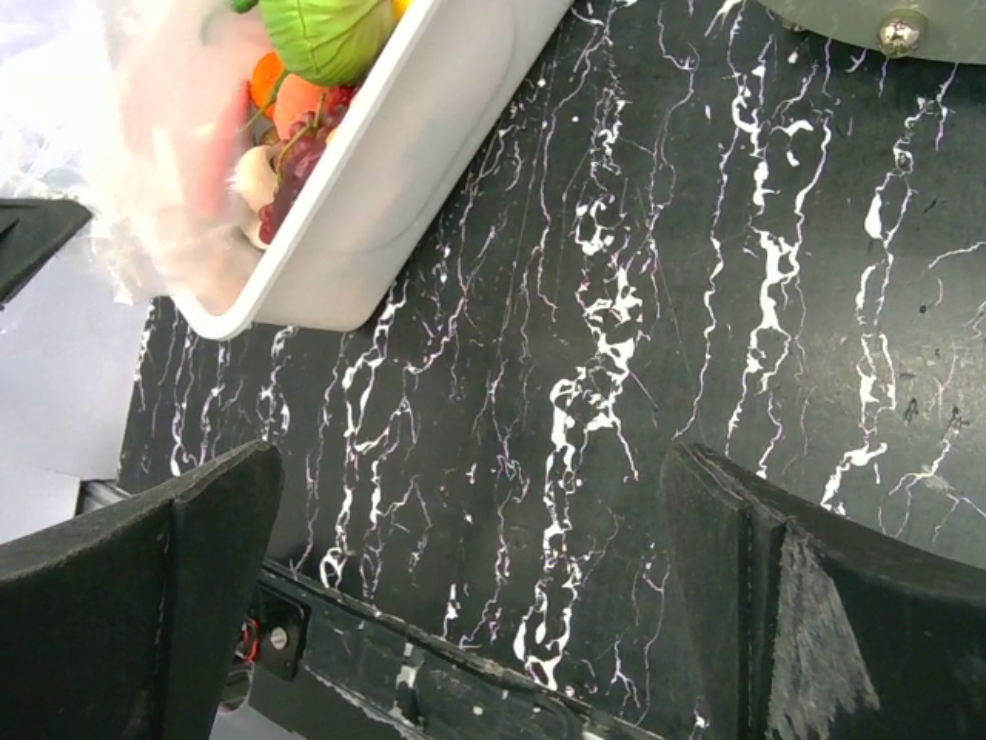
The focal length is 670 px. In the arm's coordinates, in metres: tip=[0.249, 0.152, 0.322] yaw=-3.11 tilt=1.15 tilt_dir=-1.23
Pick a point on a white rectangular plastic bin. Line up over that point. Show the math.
White rectangular plastic bin: at (466, 45)
Where the gripper would land: (768, 480)
Error right in the picture ≈ -0.151 m
Error up in the picture ≈ 0.293 m
Picture right, in the arm's axes = (cos(yaw), sin(yaw)) = (cos(-3.11), sin(-3.11)) = (-1.000, -0.032)
Picture up, in the arm's axes = (-sin(yaw), cos(yaw)) = (0.032, -1.000)
Move = error right · picture right + error up · picture up = -0.151 · (-1.000, -0.032) + 0.293 · (0.032, -1.000) = (0.160, -0.288) m
Target = tip + move = (0.249, 0.152) + (0.160, -0.288) = (0.409, -0.136) m
Distance to move = √(0.160² + (-0.288)²) = 0.329 m
Lined up before moving (within 0.02 m)? 0.329 ≥ 0.02, so no
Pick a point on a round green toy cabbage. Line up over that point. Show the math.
Round green toy cabbage: at (330, 34)
Where the gripper would land: (768, 480)
Error right in the picture ≈ -0.237 m
Error up in the picture ≈ 0.310 m
Picture right, in the arm's axes = (cos(yaw), sin(yaw)) = (cos(-3.11), sin(-3.11)) = (-1.000, -0.032)
Picture up, in the arm's axes = (-sin(yaw), cos(yaw)) = (0.032, -1.000)
Move = error right · picture right + error up · picture up = -0.237 · (-1.000, -0.032) + 0.310 · (0.032, -1.000) = (0.247, -0.302) m
Target = tip + move = (0.249, 0.152) + (0.247, -0.302) = (0.496, -0.150) m
Distance to move = √(0.247² + (-0.302)²) = 0.390 m
Lined up before moving (within 0.02 m)? 0.390 ≥ 0.02, so no
